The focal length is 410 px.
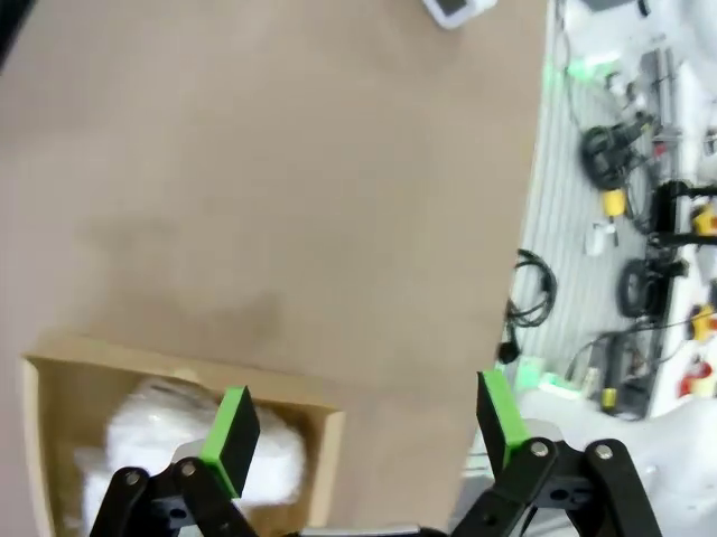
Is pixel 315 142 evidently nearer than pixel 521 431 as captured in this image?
No

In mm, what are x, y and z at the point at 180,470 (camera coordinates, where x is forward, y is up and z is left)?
(93, -52, 48)

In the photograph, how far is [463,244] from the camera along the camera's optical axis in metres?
0.44

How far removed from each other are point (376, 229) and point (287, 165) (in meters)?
0.11

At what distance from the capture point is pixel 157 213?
31.2cm

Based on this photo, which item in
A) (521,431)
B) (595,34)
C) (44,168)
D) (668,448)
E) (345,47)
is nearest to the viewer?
(521,431)

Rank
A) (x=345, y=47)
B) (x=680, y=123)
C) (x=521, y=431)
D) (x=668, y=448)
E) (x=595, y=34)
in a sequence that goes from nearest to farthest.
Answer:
1. (x=521, y=431)
2. (x=345, y=47)
3. (x=668, y=448)
4. (x=595, y=34)
5. (x=680, y=123)

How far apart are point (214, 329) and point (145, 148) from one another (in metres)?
0.17

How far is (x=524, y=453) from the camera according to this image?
8.7cm

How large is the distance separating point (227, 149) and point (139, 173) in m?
0.08

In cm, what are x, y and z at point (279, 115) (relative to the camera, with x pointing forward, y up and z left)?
(34.8, 14.6, 7.5)

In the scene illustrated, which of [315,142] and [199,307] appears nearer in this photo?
[199,307]

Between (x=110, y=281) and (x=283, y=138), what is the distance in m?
0.20

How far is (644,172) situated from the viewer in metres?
0.83

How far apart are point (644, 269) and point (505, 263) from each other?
619mm

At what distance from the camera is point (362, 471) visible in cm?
41.0

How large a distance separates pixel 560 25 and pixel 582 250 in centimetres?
49.3

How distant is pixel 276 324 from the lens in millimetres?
363

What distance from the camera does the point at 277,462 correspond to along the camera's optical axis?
282 mm

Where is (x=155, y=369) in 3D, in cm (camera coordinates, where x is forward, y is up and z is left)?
(26.8, -6.9, 15.1)

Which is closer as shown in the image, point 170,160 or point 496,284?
point 170,160

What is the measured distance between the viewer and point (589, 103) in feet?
2.39

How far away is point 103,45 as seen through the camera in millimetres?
270
